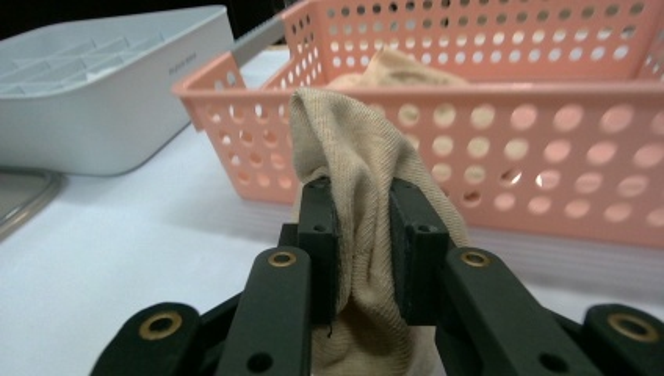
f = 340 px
What's the camera depth reading for point (198, 190), in meters? Leave out the unit.

0.251

the camera and the beige sock at (356, 157) less than 0.043 meters apart?

No.

How far are point (74, 347) and the beige sock at (356, 157) from each other, in meters? Leave out the unit.

0.172

